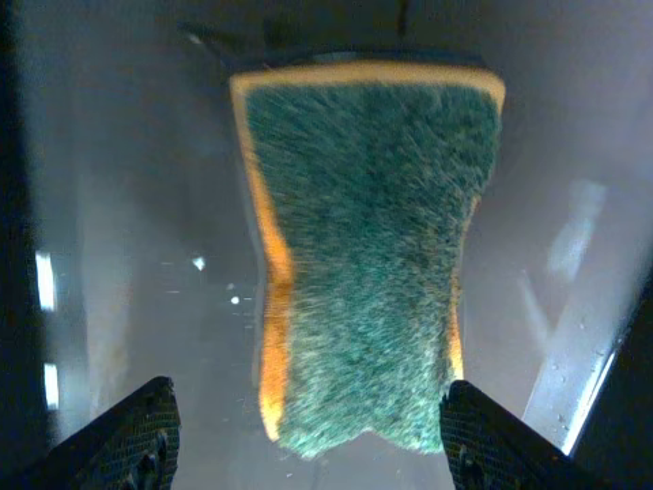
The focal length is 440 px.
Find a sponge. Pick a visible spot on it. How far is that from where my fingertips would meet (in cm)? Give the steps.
Where the fingertips would meet: at (306, 402), depth ≈ 9.5 cm
Sponge: at (369, 134), depth ≈ 8.6 cm
Ahead = object depth - fingertip depth = 8.6 - 9.5 = -0.9 cm
Right of the fingertips ≈ 1.2 cm
Down from the fingertips ≈ -5.5 cm
Total distance = √(ahead² + right² + down²) = √((-0.9)² + 1.2² + (-5.5)²) = 5.7 cm
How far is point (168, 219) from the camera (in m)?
0.118
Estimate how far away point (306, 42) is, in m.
0.102
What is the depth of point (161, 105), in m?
0.107
